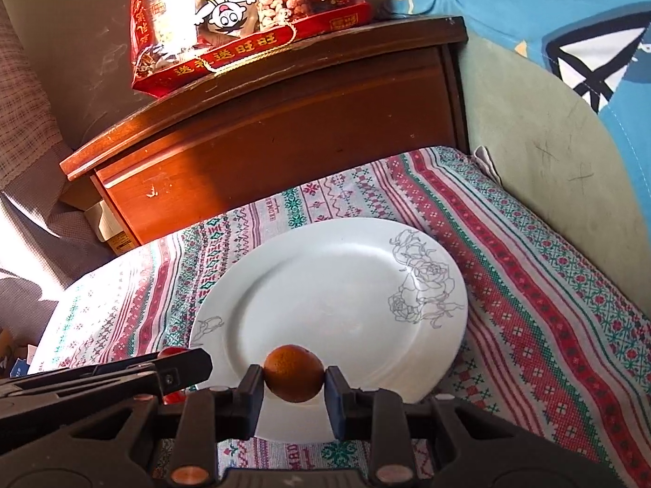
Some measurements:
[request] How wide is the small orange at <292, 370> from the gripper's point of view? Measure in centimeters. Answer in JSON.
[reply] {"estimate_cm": 2.6}
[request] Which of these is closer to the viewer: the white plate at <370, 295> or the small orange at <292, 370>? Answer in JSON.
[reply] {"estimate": "small orange"}
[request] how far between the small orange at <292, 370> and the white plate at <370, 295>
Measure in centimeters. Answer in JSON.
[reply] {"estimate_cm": 12.8}
